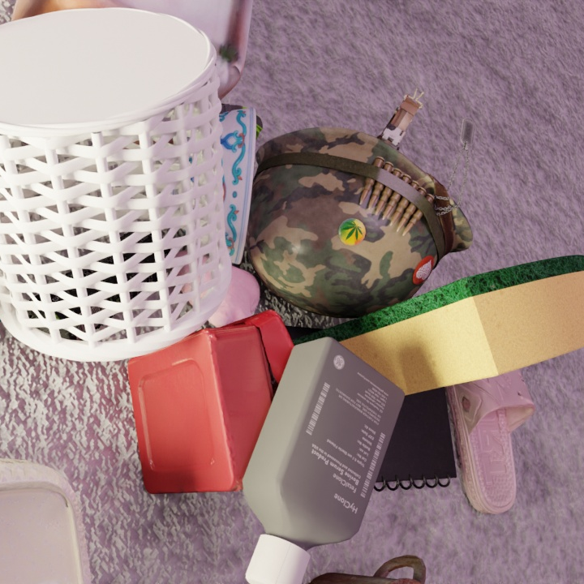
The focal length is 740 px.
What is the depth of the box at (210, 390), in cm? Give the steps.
Edges: (209, 328), (209, 492)
Actual size ≈ 13.6 cm
Apparent size = 492 - 328 = 164 px
Depth = focal length · actual size / apparent size = 740 · 13.6 / 164 = 61.4 cm
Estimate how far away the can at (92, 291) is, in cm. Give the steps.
Edges: (70, 340), (180, 229)
Actual size ≈ 13.5 cm
Apparent size = √((180 - 70)² + (340 - 229)²) = 156 px
Depth = focal length · actual size / apparent size = 740 · 13.5 / 156 = 64.0 cm
